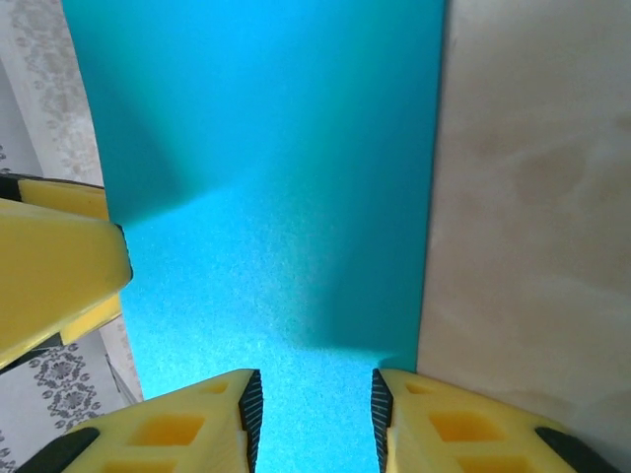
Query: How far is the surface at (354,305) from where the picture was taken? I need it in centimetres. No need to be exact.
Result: Maybe 9 centimeters.
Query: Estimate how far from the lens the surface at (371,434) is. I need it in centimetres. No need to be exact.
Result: It's about 10 centimeters away.
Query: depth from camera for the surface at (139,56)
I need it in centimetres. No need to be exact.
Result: 10 centimeters from the camera.
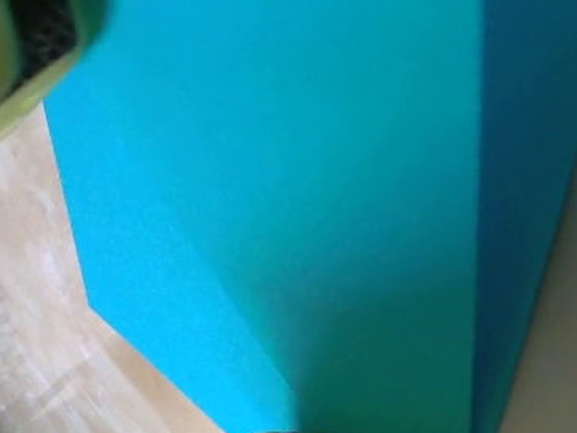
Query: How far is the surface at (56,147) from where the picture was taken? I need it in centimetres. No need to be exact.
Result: Maybe 11 centimeters.
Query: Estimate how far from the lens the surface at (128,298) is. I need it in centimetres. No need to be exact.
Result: It's about 12 centimeters away.
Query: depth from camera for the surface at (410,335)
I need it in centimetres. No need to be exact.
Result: 6 centimeters from the camera.
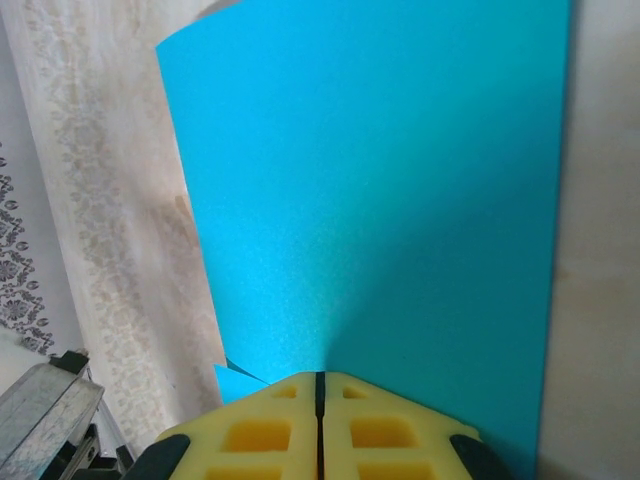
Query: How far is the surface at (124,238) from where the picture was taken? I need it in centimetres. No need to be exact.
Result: Maybe 24 centimeters.
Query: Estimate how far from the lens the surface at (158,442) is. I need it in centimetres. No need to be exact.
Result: It's about 6 centimeters away.
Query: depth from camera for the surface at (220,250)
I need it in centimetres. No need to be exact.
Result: 13 centimeters from the camera.
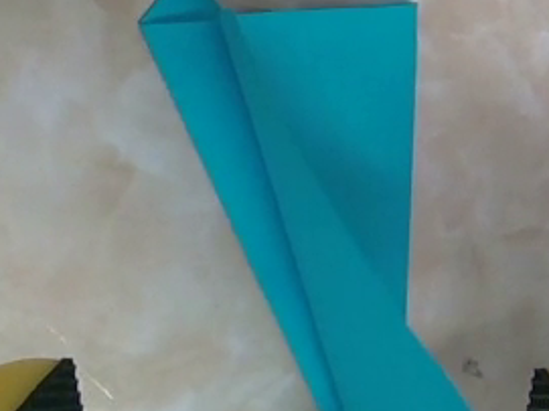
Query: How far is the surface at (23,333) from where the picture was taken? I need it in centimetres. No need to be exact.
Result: Maybe 17 centimeters.
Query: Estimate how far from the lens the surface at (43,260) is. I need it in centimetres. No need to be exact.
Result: It's about 17 centimeters away.
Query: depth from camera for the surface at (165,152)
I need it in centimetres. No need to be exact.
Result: 18 centimeters from the camera.
